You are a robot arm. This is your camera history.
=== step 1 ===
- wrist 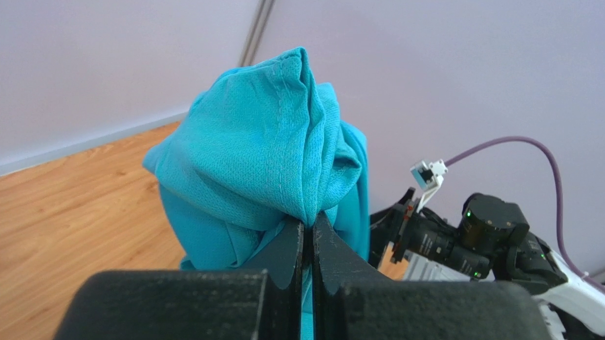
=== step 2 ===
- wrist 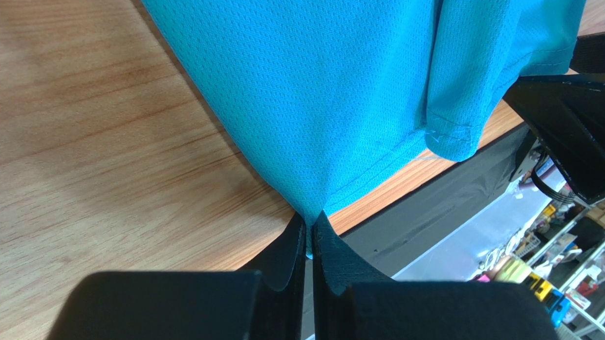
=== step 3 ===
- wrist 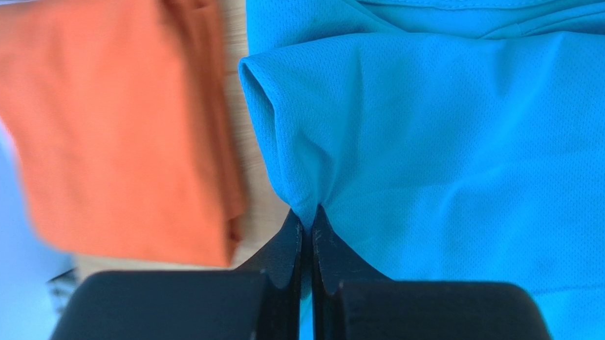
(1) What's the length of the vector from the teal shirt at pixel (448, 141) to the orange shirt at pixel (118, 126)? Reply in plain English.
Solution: I'd say 21 centimetres.
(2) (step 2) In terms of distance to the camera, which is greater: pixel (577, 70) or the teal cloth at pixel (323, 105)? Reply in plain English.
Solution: Pixel (577, 70) is further.
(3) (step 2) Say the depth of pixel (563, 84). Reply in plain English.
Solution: I'd estimate 15 centimetres.
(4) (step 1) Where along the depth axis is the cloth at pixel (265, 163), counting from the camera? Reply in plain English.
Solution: About 12 centimetres from the camera.
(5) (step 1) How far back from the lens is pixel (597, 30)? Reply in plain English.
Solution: Somewhere near 54 centimetres.
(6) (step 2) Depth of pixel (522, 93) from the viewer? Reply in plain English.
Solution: Somewhere near 17 centimetres.
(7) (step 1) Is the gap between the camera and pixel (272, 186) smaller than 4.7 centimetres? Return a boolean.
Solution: False
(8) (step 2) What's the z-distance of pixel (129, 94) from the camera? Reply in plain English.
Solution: I'd estimate 8 centimetres.
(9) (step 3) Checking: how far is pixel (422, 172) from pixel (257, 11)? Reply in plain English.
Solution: Looks like 11 centimetres.
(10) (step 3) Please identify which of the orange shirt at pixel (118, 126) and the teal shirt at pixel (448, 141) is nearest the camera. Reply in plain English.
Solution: The teal shirt, I think.
